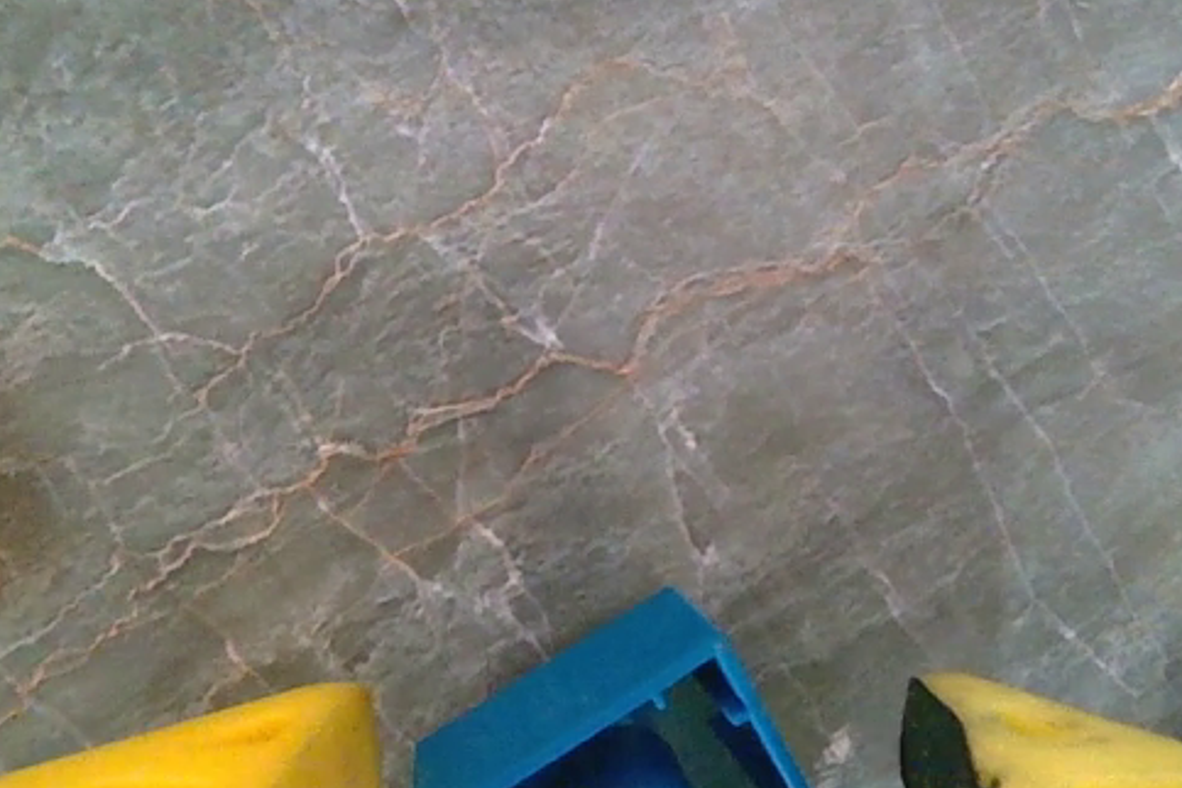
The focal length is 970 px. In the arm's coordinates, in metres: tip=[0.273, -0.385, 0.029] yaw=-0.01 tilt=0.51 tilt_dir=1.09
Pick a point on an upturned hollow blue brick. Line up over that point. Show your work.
Upturned hollow blue brick: pixel (586, 774)
Going straight down, the gripper lands at: (633, 728)
Offset right in the image ≈ -0.006 m
Offset up in the image ≈ -0.002 m
Image right, in the arm's axes = (cos(yaw), sin(yaw)) = (cos(-0.01), sin(-0.01)) = (1.000, -0.010)
Image up, in the arm's axes = (-sin(yaw), cos(yaw)) = (0.010, 1.000)
Move = offset right × image right + offset up × image up = -0.006 × (1.000, -0.010) + (-0.002) × (0.010, 1.000) = (-0.006, -0.002) m
Goal = tip + move = (0.273, -0.385) + (-0.006, -0.002) = (0.267, -0.387) m
Distance to move = √((-0.006)² + (-0.002)²) = 0.006 m
Lined up already (within 0.02 m)? 0.006 < 0.02, so yes
